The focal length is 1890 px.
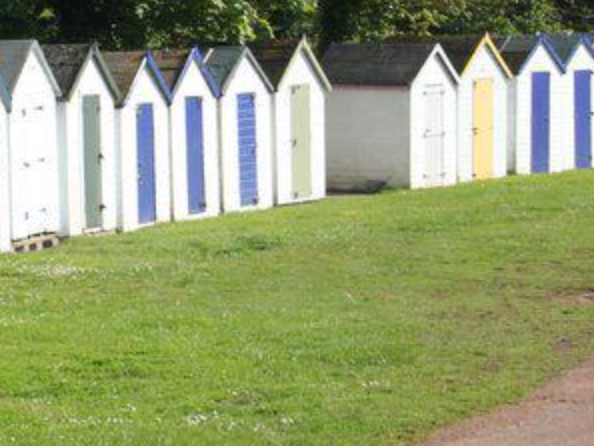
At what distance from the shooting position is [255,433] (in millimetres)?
11454

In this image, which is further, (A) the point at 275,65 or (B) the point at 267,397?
(A) the point at 275,65

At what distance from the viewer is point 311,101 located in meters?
31.1

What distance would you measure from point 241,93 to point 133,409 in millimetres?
16924

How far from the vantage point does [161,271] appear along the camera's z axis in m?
20.8

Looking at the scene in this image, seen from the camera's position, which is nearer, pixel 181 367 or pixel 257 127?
pixel 181 367

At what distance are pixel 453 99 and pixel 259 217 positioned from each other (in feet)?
23.8

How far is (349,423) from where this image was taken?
1176 cm

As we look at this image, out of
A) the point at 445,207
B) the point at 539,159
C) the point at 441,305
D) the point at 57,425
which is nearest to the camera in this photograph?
the point at 57,425

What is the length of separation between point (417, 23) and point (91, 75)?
25850 mm

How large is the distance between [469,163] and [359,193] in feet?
8.88

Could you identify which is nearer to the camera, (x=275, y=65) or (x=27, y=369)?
(x=27, y=369)

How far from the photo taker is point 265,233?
24894mm

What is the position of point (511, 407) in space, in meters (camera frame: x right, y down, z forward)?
(1.38, 1.20, 12.58)

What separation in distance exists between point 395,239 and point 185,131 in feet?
16.1

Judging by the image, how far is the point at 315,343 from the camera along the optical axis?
50.0ft

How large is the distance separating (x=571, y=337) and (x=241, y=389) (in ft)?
12.1

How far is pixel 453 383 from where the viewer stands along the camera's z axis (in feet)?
44.1

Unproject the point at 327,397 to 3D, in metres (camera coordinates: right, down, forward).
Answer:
(0.20, 1.16, 12.76)

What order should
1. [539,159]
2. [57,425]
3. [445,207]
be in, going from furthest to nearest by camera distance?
[539,159] → [445,207] → [57,425]

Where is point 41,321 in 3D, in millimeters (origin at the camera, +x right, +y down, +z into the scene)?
(-2278, 878, 16739)

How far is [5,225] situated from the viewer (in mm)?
22699

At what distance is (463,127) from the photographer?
34.3 meters
